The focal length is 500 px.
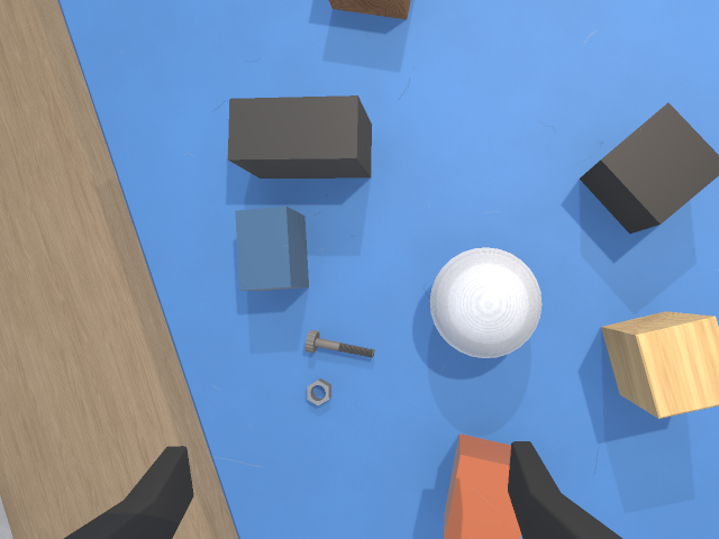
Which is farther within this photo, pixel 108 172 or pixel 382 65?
pixel 108 172

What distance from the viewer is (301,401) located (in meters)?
0.227

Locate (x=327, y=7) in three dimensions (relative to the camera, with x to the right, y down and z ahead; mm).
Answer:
(-14, -120, 233)

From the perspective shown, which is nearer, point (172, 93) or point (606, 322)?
point (606, 322)

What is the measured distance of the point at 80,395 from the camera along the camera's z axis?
1.130 meters

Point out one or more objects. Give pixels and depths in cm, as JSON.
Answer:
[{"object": "ball", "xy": [485, 302], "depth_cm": 17.2}, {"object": "nut", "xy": [314, 396], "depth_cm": 22.4}, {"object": "block", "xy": [271, 249], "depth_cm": 20.5}, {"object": "bolt", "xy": [334, 346], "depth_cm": 21.9}]

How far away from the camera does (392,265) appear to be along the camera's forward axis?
222 mm

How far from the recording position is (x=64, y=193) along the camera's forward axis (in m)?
1.157

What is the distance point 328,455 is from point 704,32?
243 millimetres

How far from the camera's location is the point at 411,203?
0.222 metres

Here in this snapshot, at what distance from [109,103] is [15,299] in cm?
112.0

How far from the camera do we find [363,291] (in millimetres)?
224

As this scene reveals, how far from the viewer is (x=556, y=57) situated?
21.3 centimetres

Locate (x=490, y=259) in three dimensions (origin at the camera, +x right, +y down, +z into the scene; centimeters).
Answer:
(4.8, -0.3, 18.0)

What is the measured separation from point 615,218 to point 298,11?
0.557 feet

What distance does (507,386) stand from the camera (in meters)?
0.211

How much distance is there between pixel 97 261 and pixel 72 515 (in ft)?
1.775

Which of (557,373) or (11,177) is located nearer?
(557,373)
